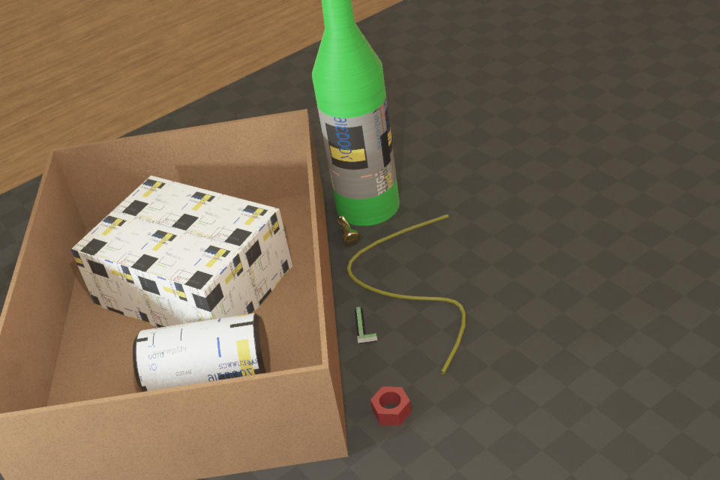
Estimate the true distance between the can at (200, 352) and the hex key at (361, 328).
A) 0.272 metres
B) 0.169 metres
=> B)
What is the depth value of the can at (200, 352)?
A) 0.871 metres
B) 1.771 metres
=> A)
Estimate how far from the lens the box at (183, 255) is.
A) 1.869 metres
B) 0.943 metres
C) 3.704 metres
D) 7.340 metres
=> B)
For the log: distance between the spot at (4, 279) and the box at (183, 255)?
A) 1.290 metres
B) 0.281 metres
C) 0.467 metres
D) 0.777 metres
=> B)
Has the hex key at (361, 328) got more than 0.4 metres of space between it and the camera?
A) Yes
B) No
=> A)
What depth does the camera see the spot at (167, 96) at?
A) 1.616 metres
B) 2.896 metres
=> B)
0.7 metres — is the spot at (257, 82) closer than that to the camera?
A) No
B) Yes
=> A)
